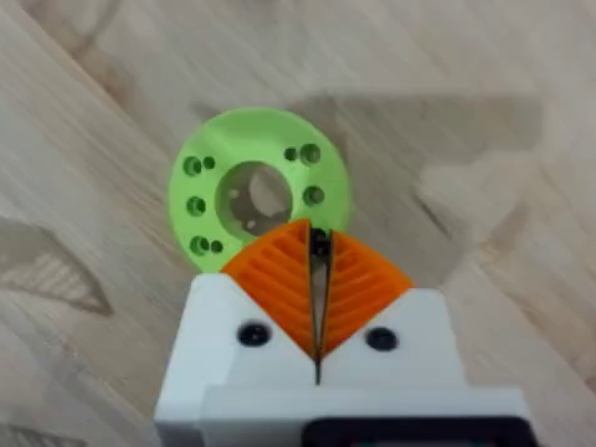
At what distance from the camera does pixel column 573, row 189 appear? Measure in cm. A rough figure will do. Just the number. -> 28
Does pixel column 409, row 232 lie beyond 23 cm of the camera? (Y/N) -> Y.
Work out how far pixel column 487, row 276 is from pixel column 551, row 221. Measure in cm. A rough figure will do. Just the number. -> 5
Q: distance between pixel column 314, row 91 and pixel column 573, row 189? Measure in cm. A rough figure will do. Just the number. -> 17
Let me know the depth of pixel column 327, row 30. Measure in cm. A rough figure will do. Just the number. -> 27
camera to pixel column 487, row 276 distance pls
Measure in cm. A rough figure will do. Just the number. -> 29
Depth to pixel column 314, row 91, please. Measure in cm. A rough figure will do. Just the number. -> 27
